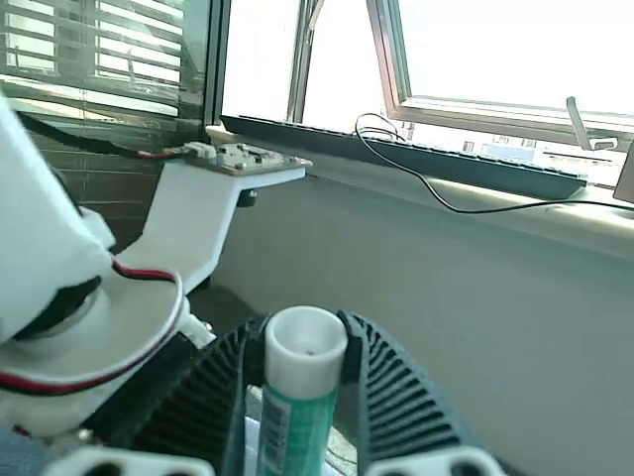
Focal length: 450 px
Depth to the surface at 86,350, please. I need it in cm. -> 11.7 cm.
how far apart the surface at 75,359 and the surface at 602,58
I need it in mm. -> 817 mm.
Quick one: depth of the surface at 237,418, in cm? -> 8.8 cm.
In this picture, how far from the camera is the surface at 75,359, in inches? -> 4.5 in.
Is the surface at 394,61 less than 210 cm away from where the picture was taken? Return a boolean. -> True
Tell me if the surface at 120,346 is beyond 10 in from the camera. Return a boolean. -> False
